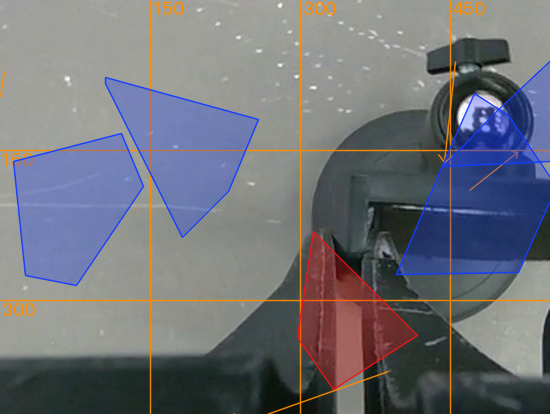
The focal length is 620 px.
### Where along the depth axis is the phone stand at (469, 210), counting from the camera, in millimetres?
Approximately 140 mm

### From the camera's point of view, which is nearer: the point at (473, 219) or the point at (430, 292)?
The point at (473, 219)

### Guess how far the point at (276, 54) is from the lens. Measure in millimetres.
Approximately 354 mm

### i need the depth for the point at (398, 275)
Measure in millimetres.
Approximately 111 mm

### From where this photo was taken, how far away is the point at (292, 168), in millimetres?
Approximately 340 mm

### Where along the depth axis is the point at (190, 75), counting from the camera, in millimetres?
Approximately 359 mm

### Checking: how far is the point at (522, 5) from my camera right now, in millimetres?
Approximately 338 mm

